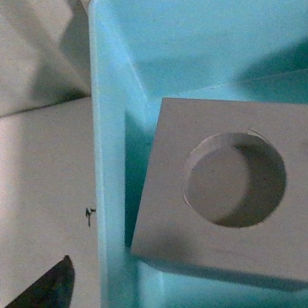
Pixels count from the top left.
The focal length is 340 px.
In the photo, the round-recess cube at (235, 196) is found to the right of the gripper.
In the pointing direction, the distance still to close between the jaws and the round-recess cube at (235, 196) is 2.7 in.
